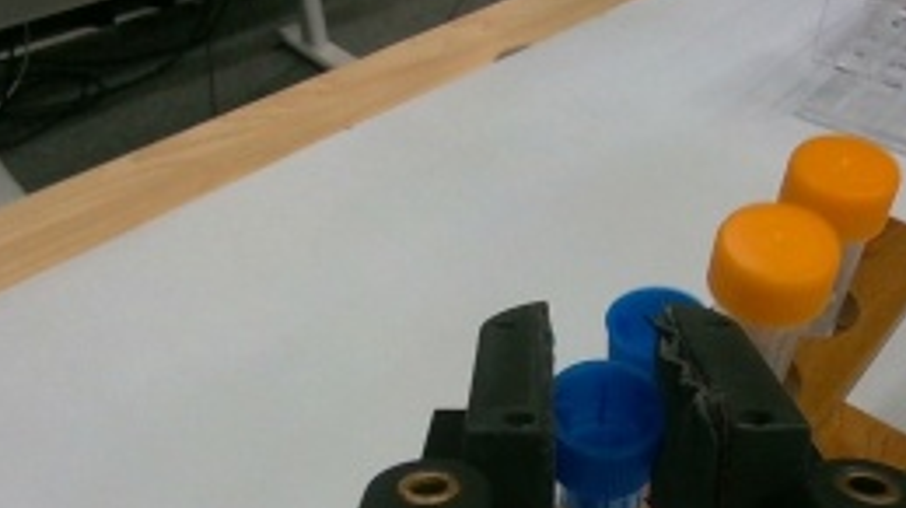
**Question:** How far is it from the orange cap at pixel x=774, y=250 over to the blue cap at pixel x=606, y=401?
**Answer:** About 5.3 centimetres.

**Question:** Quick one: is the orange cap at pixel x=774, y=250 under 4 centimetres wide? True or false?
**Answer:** True.

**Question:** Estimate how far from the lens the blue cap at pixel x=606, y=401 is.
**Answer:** About 9.0 centimetres.

